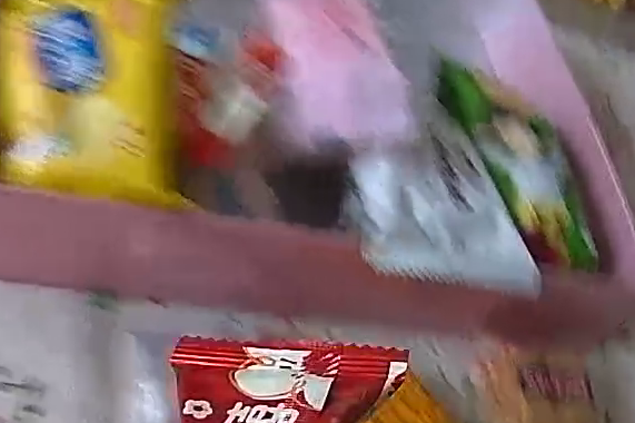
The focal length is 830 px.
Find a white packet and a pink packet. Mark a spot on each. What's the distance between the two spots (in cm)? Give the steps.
White packet: at (438, 225), depth ~ 25.1 cm
Pink packet: at (335, 68), depth ~ 25.1 cm
Gap in the image plane ~ 5.9 cm
Depth gap = 25.1 - 25.1 = 0.0 cm
Straight-line distance = sqrt(gap in the image plane**2 + depth gap**2) = sqrt(5.9**2 + 0.0**2) = 5.9 cm
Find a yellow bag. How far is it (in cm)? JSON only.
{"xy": [83, 86], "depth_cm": 23.2}
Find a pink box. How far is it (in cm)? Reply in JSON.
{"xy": [237, 261], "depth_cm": 24.4}
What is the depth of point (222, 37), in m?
0.30
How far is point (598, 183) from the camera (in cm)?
31.7
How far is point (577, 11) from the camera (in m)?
1.14
